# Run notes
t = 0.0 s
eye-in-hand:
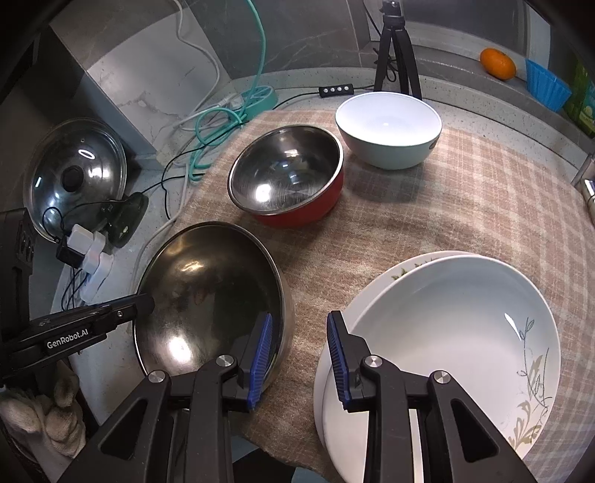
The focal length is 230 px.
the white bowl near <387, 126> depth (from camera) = 8.3 inches
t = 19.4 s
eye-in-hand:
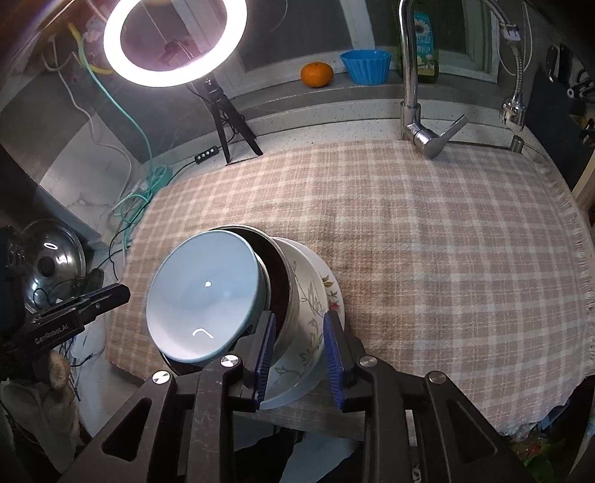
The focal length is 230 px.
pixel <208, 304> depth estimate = 6.6 inches
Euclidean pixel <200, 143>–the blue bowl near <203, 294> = 21.6 inches
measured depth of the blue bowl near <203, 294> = 6.9 inches
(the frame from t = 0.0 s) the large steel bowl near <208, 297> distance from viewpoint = 7.6 inches
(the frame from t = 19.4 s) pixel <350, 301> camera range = 9.8 inches
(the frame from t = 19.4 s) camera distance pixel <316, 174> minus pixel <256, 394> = 11.1 inches
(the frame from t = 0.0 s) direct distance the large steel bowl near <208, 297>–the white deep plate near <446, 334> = 8.0 inches
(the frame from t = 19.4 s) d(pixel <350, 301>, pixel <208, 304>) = 6.0 inches
